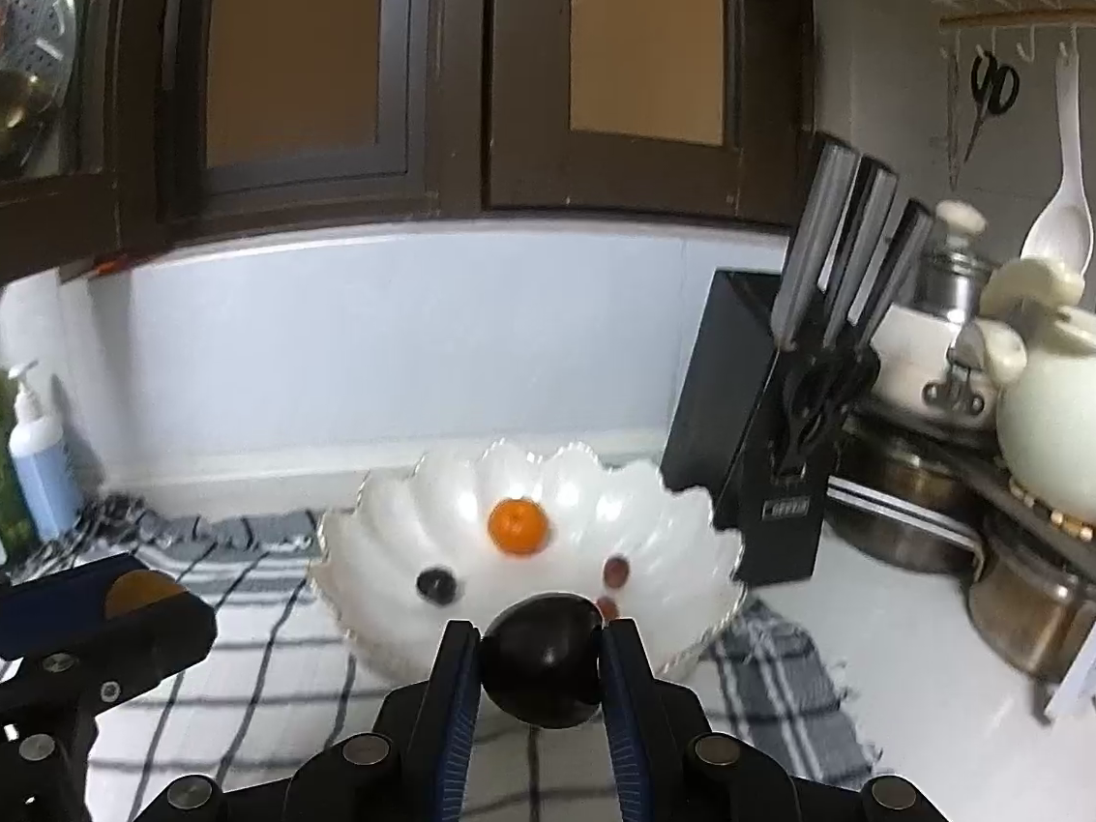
> If the picture were gradually cropped from its right side, which of the mandarin near (x=518, y=525) or the knife block near (x=762, y=427) would survive longer?
The mandarin.
> When the knife block near (x=762, y=427) and the mandarin near (x=518, y=525) are slid together sideways, which edge of the mandarin near (x=518, y=525) makes contact, left or right?
Right.
